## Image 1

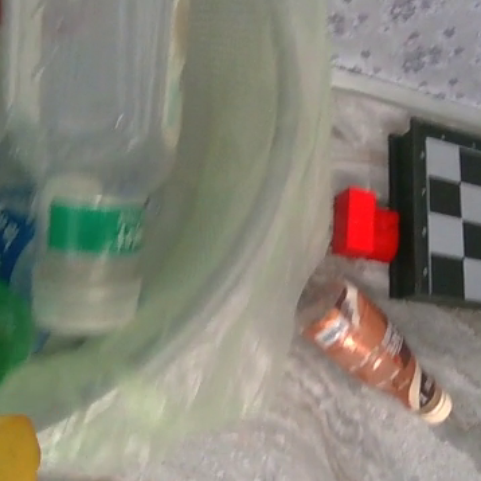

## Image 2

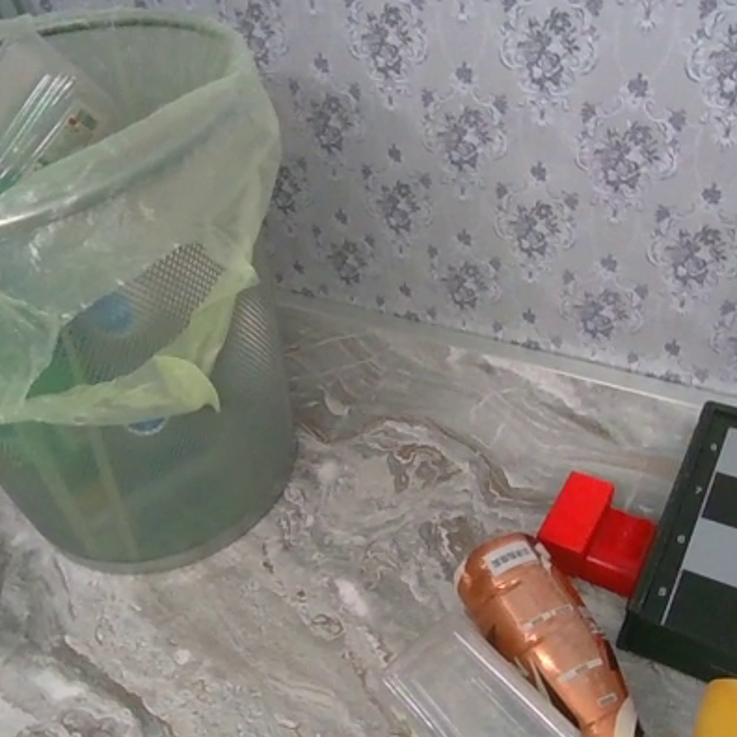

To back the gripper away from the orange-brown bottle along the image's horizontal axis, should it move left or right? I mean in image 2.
Left

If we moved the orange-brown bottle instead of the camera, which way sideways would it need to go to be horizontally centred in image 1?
Left

